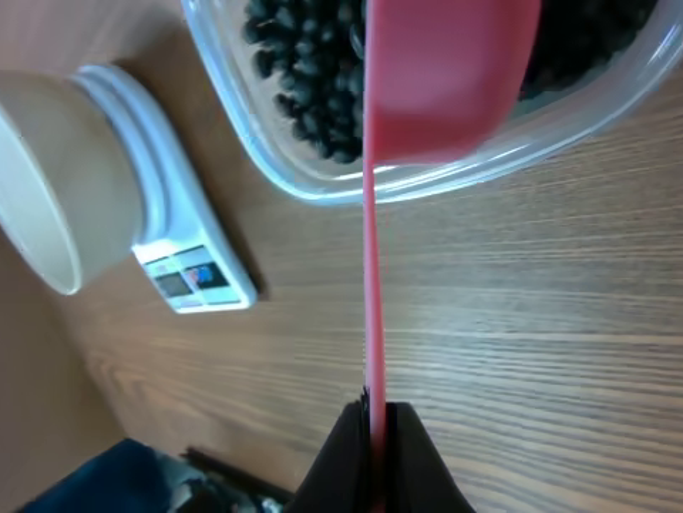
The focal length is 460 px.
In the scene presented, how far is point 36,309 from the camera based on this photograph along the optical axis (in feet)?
3.257

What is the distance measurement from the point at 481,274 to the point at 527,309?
28 millimetres

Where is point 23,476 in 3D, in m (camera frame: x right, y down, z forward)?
(-0.623, 0.433, 0.959)

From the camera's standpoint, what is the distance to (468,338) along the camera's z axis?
0.255 m

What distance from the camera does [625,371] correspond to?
0.198m

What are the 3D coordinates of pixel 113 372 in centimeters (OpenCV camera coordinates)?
(-42.8, 21.9, 90.8)

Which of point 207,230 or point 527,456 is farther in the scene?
point 207,230

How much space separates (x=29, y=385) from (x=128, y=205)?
83.9 centimetres

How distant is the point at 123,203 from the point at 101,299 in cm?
45.2

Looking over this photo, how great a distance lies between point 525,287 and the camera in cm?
21.6

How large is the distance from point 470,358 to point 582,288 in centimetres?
8.5

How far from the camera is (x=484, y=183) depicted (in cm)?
20.7

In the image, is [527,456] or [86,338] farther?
[86,338]

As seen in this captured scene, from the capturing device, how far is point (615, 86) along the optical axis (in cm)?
9.4

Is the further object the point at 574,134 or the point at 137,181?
the point at 137,181

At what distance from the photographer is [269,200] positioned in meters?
0.324

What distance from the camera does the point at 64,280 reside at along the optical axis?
39.0 centimetres

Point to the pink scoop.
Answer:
(437,71)
